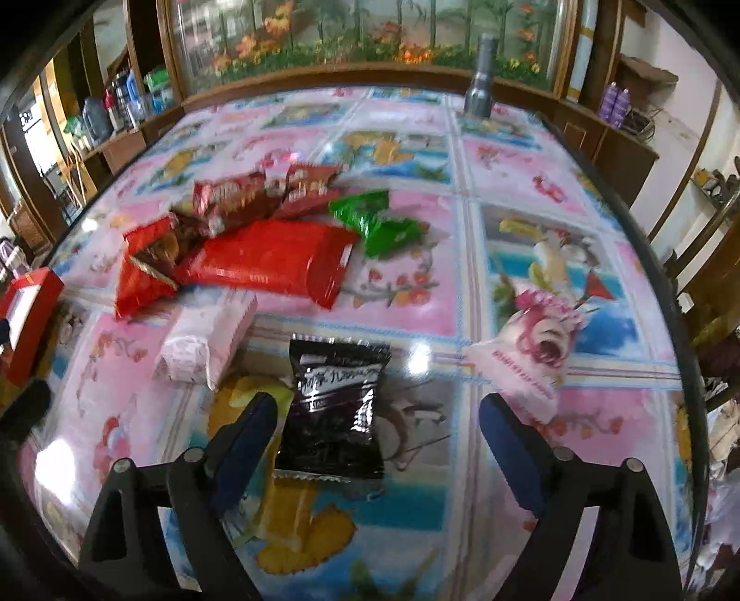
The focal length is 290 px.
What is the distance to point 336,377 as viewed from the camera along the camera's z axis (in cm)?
11.6

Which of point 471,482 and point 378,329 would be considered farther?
point 378,329

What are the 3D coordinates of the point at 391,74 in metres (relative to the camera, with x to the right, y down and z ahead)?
(0.059, -0.995, 0.840)

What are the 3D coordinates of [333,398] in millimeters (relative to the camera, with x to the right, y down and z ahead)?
(-18, 33, 113)

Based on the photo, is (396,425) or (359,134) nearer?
(396,425)

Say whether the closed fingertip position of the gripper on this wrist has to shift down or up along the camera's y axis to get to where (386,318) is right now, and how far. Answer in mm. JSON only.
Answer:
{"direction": "up", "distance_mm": 36}

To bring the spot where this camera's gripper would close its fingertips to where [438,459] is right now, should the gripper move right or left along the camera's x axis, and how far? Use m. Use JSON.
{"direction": "right", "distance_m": 0.025}

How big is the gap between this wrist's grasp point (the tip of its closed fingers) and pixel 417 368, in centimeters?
2.3

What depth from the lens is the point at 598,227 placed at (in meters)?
0.20

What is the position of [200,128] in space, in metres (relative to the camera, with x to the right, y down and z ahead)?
(-0.338, -0.362, 0.373)

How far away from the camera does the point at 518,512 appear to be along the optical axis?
0.09 m

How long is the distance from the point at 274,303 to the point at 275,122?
350 mm

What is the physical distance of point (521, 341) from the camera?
11.9cm

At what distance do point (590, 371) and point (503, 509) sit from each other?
94 mm

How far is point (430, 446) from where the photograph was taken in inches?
4.49

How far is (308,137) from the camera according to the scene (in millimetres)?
287

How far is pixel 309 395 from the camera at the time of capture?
113 mm

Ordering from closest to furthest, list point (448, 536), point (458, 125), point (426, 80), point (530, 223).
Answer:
1. point (448, 536)
2. point (530, 223)
3. point (458, 125)
4. point (426, 80)

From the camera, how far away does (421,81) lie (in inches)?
33.93

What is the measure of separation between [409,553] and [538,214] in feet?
0.83

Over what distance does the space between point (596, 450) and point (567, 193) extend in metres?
0.26

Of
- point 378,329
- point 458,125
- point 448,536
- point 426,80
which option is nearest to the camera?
point 448,536

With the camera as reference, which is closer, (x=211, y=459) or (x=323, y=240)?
(x=211, y=459)

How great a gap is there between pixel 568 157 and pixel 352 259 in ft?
1.24

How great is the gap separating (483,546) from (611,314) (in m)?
0.17

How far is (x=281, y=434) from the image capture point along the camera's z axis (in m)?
0.11

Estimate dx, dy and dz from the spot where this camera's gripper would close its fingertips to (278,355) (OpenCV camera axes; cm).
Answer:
(-5.2, -1.7, 0.9)
